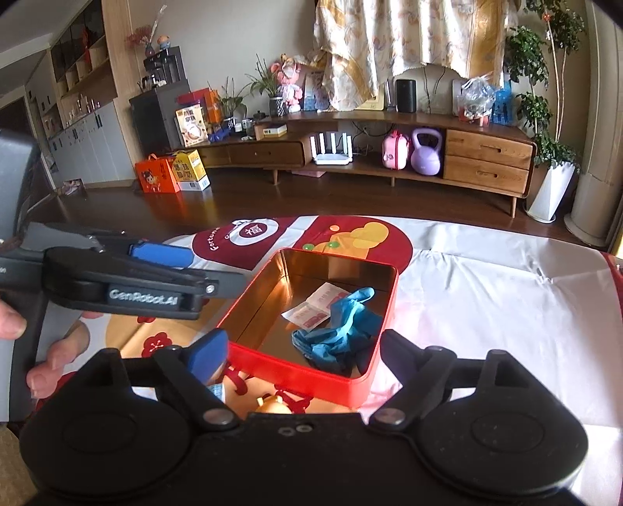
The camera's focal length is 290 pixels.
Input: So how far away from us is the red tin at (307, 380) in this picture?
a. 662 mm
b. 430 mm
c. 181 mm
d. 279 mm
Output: d
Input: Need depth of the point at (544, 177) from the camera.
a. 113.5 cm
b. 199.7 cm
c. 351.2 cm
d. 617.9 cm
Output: a
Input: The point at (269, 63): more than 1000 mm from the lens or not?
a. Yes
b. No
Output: a
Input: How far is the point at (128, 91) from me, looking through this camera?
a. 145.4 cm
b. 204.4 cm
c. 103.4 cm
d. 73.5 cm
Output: b
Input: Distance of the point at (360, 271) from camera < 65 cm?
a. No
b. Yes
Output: b
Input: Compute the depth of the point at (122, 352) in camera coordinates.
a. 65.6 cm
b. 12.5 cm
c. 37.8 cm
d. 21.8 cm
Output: c
